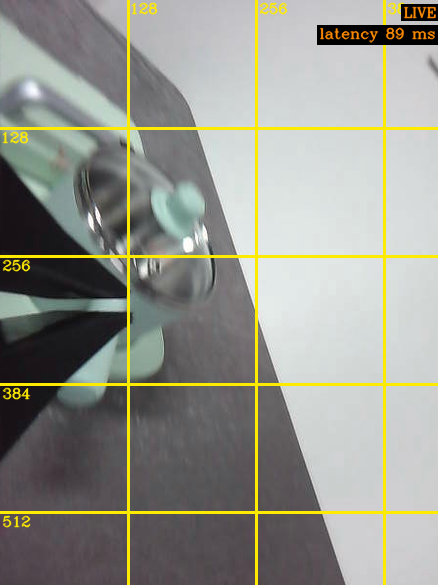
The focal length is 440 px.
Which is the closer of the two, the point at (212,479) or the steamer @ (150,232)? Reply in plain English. The steamer @ (150,232), it seems.
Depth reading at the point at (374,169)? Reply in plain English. Estimated at 79.5cm.
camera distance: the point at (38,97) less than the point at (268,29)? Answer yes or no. Yes.
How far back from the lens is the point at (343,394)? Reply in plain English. About 71.5cm.
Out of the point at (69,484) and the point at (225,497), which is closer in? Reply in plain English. I'd say the point at (69,484).
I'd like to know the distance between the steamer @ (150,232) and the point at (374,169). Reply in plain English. Close to 54.8cm.
